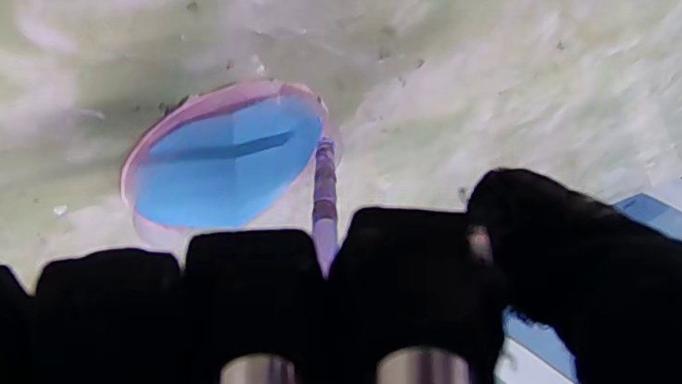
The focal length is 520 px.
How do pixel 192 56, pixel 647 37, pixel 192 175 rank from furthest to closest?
1. pixel 647 37
2. pixel 192 175
3. pixel 192 56

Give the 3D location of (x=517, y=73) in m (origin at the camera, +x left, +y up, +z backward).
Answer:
(-0.081, 0.056, -0.262)

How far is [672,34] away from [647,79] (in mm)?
43

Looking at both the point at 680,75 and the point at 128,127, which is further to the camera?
the point at 680,75

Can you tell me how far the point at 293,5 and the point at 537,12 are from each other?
0.120 metres

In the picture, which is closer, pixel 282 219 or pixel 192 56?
pixel 192 56

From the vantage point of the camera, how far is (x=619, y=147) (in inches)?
17.61

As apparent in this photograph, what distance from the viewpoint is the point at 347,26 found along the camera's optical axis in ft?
0.569

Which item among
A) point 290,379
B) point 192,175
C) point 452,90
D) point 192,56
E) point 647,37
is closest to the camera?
point 290,379

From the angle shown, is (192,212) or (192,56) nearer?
(192,56)

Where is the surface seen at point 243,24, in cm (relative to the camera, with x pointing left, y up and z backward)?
(2.9, 5.0, -14.9)

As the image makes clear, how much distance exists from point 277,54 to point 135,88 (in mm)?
48

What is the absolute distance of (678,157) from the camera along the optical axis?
1.911ft

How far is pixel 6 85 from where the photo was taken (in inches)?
4.81

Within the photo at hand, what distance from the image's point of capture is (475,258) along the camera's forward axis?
0.068 meters

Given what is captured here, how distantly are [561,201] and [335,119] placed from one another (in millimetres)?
144

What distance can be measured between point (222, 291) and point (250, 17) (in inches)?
4.24

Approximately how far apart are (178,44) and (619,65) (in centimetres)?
26.3

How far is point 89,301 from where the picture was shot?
59 millimetres

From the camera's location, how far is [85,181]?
0.167 meters

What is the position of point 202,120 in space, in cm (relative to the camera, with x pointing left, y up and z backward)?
(4.8, 2.5, -17.1)

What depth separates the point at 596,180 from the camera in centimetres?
50.5

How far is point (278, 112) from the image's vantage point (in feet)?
0.620
